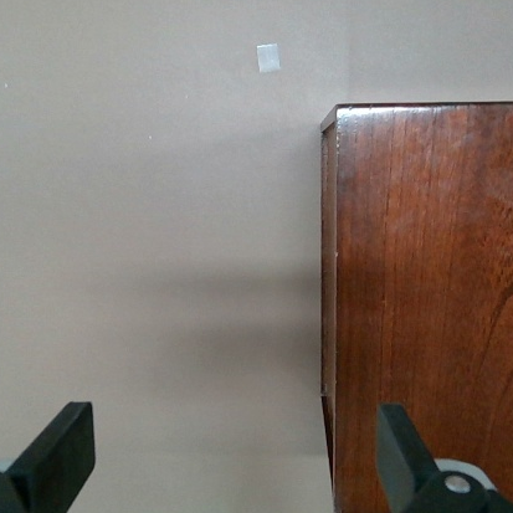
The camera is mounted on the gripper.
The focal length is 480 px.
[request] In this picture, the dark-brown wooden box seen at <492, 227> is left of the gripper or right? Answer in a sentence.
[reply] Measured against the claw, the dark-brown wooden box seen at <492, 227> lies right.
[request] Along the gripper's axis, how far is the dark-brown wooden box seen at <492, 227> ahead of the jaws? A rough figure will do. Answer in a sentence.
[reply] Measured along the approach axis, the fingertips are short of the dark-brown wooden box seen at <492, 227> by 203 mm.
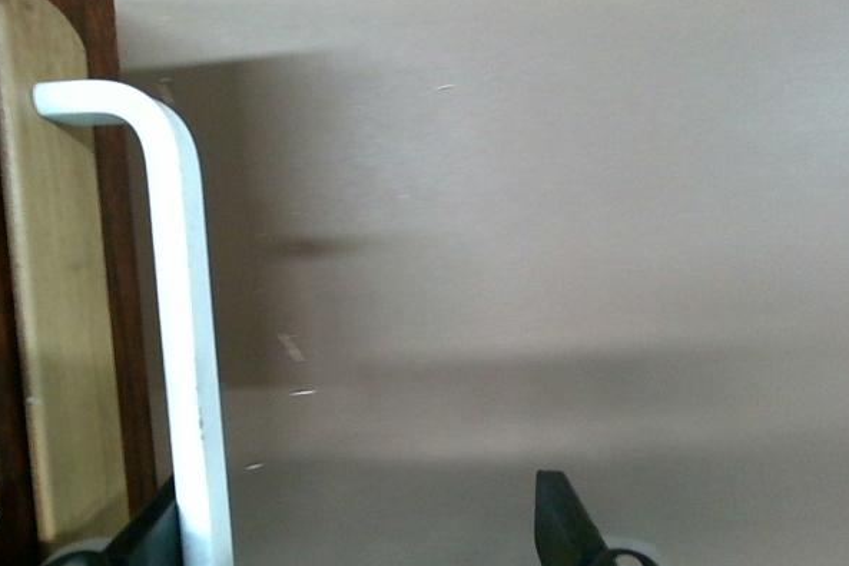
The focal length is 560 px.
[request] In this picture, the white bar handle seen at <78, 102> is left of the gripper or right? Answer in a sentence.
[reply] Measured against the claw, the white bar handle seen at <78, 102> lies left.
